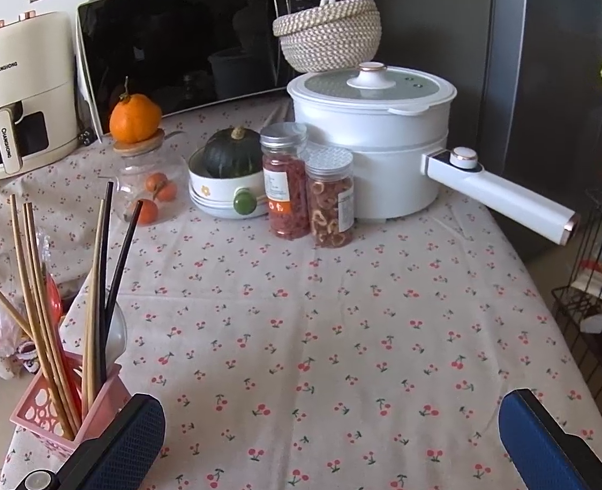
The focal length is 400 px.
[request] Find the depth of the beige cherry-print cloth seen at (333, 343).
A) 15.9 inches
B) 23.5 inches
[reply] A
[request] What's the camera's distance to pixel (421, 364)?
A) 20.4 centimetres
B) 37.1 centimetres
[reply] B
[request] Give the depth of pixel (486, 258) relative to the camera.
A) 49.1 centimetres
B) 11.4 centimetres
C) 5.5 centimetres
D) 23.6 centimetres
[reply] A
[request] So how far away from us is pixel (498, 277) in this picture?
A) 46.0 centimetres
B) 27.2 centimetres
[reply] A
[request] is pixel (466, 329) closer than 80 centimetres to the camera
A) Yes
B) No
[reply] A
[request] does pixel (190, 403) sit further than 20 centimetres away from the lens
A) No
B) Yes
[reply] B
